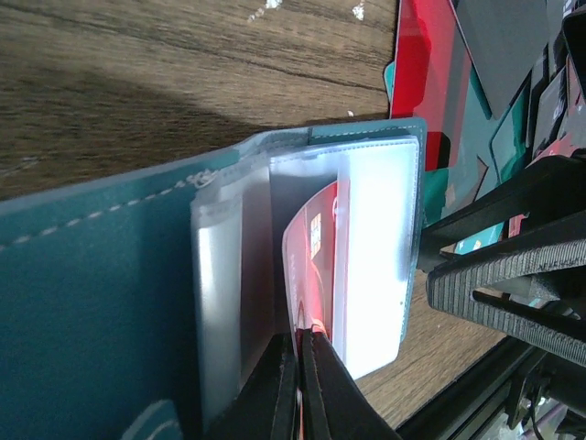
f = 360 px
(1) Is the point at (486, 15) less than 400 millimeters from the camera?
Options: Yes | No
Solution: Yes
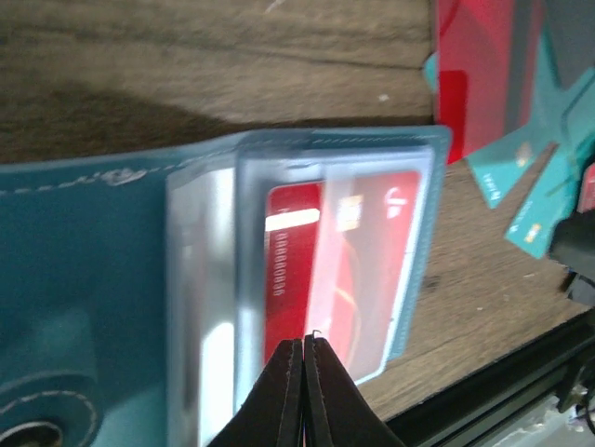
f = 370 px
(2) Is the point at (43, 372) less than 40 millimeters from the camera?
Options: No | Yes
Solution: No
